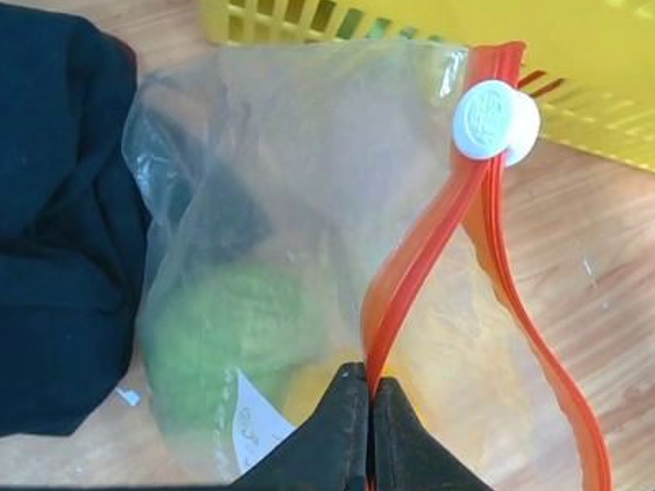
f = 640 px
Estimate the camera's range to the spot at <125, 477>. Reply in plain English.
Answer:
The camera is 0.365 m from the spot at <125, 477>.
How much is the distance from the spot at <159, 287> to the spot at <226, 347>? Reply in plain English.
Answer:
About 0.057 m, straight-line.
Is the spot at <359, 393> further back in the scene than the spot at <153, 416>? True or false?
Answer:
False.
